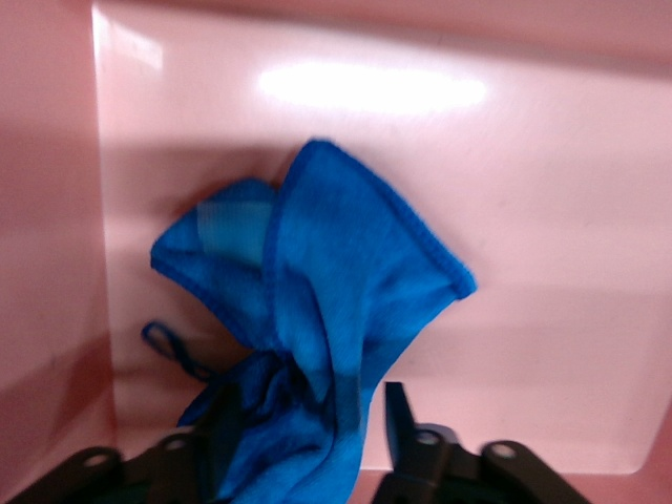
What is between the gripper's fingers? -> A blue cloth
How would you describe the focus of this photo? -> Slightly soft and blurry
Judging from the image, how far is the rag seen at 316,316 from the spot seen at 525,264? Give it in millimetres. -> About 103 mm apart.
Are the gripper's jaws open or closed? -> Open
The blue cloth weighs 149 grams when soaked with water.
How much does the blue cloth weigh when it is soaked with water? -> The blue cloth weighs 149 grams when soaked.
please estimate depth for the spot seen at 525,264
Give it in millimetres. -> 192 mm or so.
